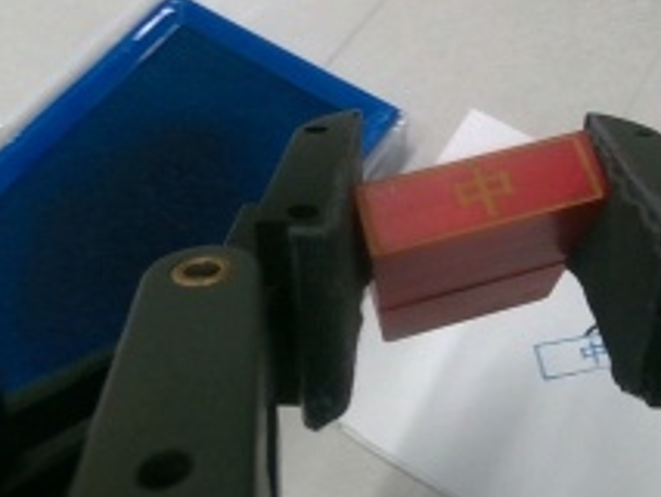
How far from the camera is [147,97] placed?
202 mm

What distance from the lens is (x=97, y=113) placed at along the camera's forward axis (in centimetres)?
20.0

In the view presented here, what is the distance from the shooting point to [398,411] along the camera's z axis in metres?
0.171

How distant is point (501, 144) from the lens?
20.5 centimetres

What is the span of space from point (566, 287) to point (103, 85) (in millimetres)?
144

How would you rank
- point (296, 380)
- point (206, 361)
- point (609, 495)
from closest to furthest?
point (206, 361) < point (296, 380) < point (609, 495)

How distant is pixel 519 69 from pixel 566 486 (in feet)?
0.433

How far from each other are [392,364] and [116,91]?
111mm

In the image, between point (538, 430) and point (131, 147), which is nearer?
point (538, 430)

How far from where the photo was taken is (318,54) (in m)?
0.224

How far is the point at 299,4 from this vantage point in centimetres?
23.5

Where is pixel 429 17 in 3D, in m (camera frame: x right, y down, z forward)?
(0.035, -0.080, 0.230)

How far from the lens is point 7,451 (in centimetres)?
6.8

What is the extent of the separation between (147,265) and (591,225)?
0.117m

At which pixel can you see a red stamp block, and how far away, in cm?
[476, 231], 9.2 cm

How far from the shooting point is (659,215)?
76 millimetres

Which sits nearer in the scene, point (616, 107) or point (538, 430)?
point (538, 430)

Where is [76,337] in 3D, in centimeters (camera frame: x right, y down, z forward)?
(-6.0, 2.1, 17.2)
